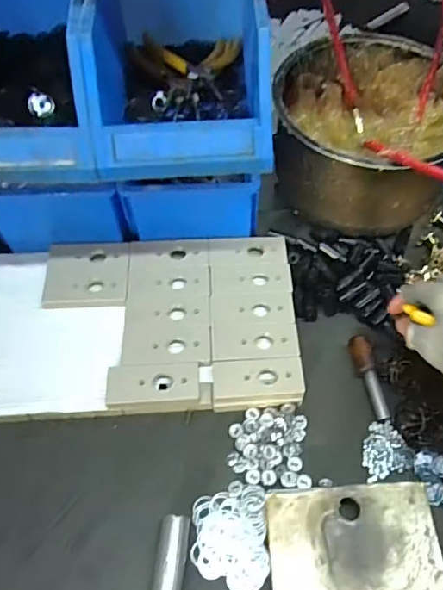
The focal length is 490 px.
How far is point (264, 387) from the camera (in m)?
0.498
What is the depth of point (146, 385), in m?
0.491
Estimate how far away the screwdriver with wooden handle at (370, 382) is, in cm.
52.6
